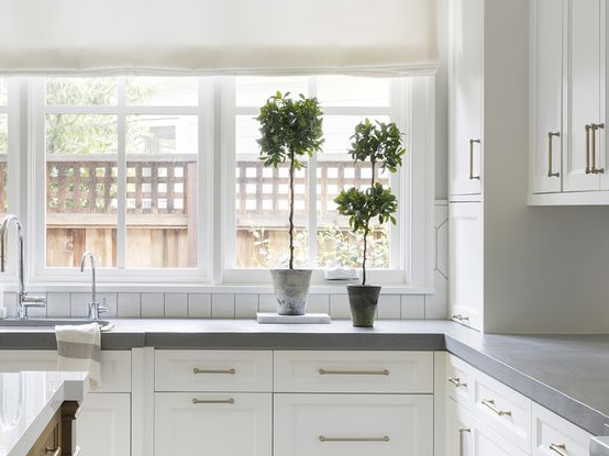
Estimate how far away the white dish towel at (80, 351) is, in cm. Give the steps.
Edges: (92, 322), (92, 387)
Real size ≈ 21.3 cm
Apparent size = 387 − 322 = 65 px
Focal length ≈ 1110 px
Depth = focal length × real size / apparent size = 1110 × 21.3 / 65 = 363.7 cm
